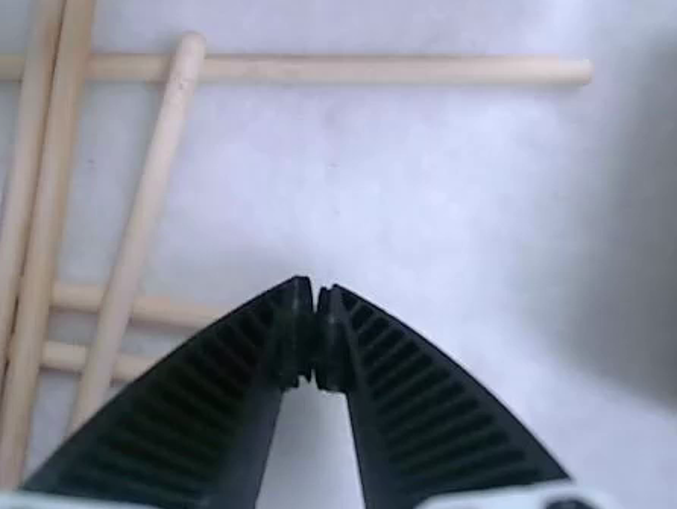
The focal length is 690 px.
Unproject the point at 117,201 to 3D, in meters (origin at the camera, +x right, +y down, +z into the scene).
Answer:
(-0.046, -0.011, 0.144)

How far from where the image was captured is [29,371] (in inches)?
5.54

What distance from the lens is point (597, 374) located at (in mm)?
136

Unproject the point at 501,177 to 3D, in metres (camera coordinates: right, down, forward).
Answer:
(0.033, -0.016, 0.138)

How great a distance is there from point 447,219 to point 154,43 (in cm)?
7.2

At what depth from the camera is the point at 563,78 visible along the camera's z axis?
0.449ft

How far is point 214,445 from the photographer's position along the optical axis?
0.304ft

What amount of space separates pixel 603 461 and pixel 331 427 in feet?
0.171

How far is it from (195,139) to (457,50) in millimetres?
57

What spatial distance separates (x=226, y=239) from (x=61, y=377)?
0.044 m

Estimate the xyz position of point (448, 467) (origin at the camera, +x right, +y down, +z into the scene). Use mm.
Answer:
(14, 26, 89)

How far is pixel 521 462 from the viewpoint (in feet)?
0.290

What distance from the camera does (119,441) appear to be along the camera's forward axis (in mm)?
93

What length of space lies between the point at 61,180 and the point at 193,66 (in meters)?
0.037

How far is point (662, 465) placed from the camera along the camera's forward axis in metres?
0.135

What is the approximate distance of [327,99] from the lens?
14.1 centimetres

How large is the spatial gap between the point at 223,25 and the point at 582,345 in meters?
0.098

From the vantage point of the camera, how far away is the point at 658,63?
0.447 feet
